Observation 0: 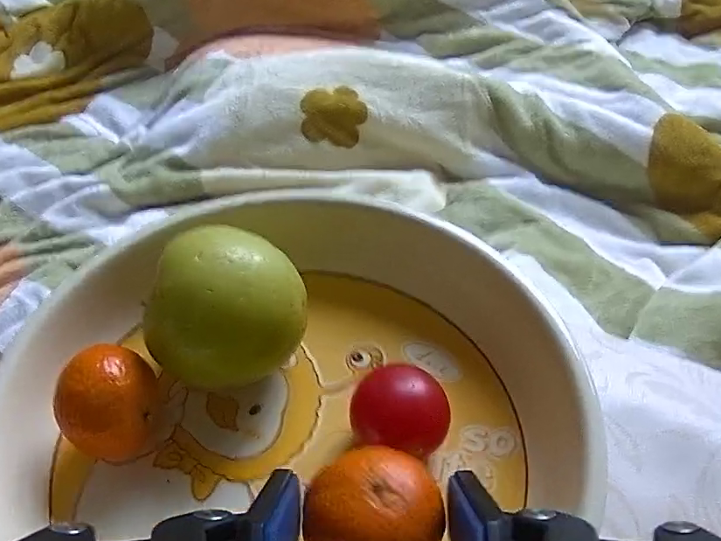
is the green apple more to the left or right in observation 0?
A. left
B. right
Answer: A
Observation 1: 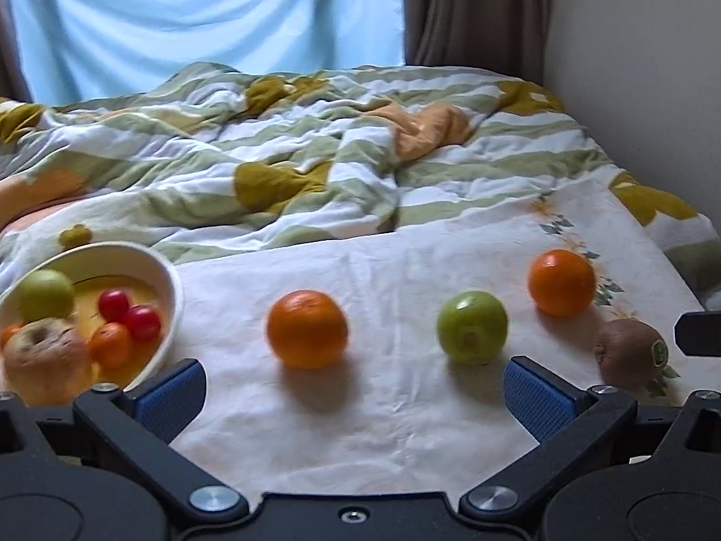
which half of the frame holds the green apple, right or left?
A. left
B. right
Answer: B
